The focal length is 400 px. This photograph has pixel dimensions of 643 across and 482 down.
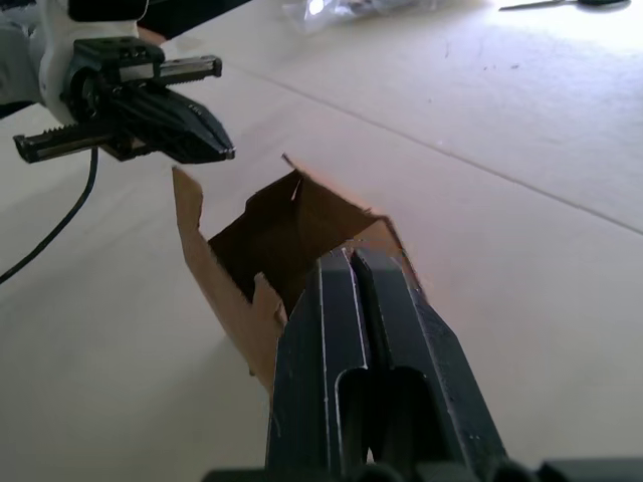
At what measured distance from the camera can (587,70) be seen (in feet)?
1.18

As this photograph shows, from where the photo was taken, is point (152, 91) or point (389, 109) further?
point (389, 109)

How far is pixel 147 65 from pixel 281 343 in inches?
8.21

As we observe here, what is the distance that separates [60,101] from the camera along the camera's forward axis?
8.64 inches

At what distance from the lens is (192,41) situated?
583 millimetres

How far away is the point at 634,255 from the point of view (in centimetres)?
22.4

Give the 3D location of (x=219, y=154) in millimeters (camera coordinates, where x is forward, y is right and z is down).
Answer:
(197, -50, -42)

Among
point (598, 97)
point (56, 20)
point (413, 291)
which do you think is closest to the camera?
point (413, 291)

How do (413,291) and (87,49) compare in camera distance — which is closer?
(413,291)

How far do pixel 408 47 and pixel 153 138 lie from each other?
1.163ft

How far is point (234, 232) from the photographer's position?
19.5 cm

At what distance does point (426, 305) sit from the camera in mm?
72

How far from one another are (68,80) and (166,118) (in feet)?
0.21

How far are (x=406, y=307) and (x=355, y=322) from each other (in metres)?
0.01

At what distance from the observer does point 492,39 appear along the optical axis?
1.426ft

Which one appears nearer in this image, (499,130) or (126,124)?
(126,124)

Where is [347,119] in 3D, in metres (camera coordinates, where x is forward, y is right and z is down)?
(0.380, 0.026, -0.115)

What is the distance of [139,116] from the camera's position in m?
0.20

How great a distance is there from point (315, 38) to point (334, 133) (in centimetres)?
21.7

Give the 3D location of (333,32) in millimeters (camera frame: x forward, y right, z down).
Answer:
(516, 17, -272)

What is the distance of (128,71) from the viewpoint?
0.21 m

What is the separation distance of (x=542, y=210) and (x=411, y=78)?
217 mm

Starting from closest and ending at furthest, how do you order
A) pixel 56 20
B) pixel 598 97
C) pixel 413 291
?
pixel 413 291 < pixel 56 20 < pixel 598 97
